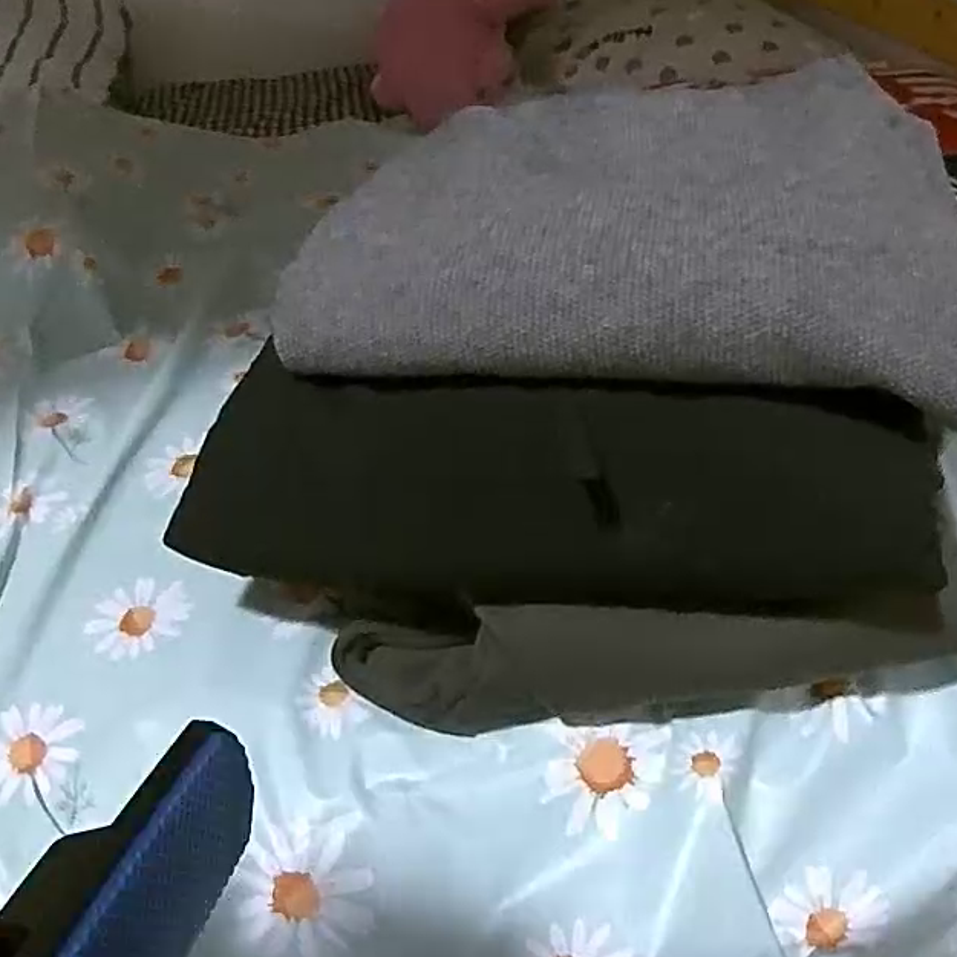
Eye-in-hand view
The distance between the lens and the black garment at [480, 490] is 41 centimetres.
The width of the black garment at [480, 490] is 10 centimetres.
